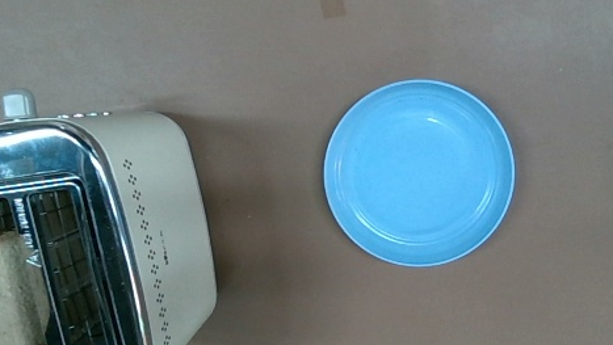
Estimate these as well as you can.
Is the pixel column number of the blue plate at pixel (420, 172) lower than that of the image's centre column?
no

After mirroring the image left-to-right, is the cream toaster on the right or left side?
right

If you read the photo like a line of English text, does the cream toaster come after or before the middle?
before

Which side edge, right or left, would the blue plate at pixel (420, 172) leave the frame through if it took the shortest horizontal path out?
right

